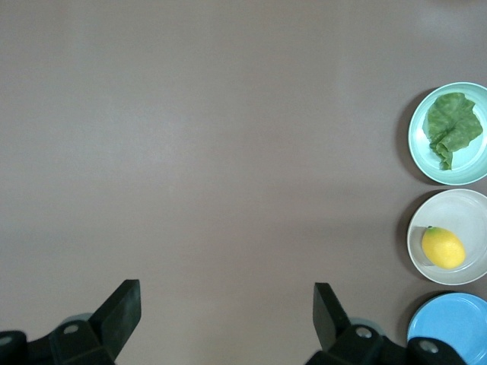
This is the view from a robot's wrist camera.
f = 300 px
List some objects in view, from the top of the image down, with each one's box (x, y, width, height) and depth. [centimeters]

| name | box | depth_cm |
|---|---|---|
| turquoise plate | [408, 82, 79, 104] | 59.2 |
| green lettuce leaf | [423, 93, 60, 77] | 57.0 |
| white plate | [407, 189, 80, 96] | 60.2 |
| yellow lemon | [422, 227, 44, 42] | 55.7 |
| blue plate | [407, 293, 80, 72] | 61.5 |

